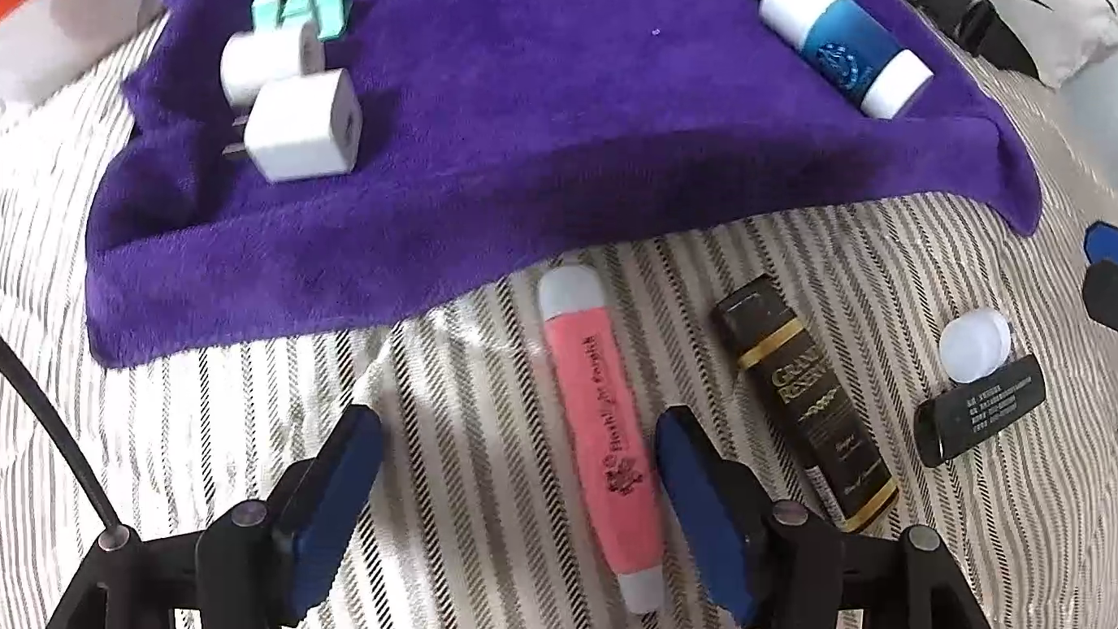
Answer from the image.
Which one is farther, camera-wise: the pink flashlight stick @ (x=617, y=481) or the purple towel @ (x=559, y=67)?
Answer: the purple towel
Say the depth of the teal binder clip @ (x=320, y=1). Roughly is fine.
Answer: around 17 centimetres
